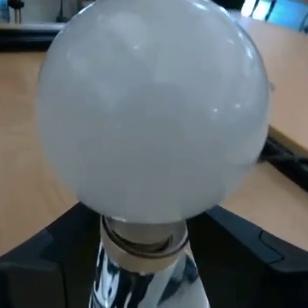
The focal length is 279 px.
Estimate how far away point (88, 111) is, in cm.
6.0
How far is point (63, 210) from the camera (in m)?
0.22
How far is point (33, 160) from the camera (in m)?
0.26
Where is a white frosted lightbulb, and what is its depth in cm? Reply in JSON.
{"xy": [151, 111], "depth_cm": 5.7}
